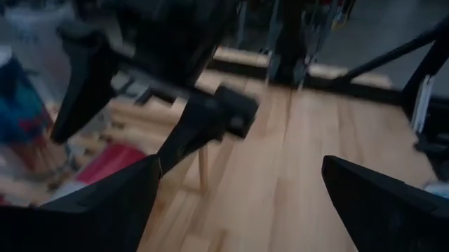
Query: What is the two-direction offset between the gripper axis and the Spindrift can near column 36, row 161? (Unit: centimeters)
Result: 19.8 centimeters to the left / 5.2 centimeters down
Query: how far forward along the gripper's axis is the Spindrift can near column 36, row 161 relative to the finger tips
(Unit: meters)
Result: 0.101 meters
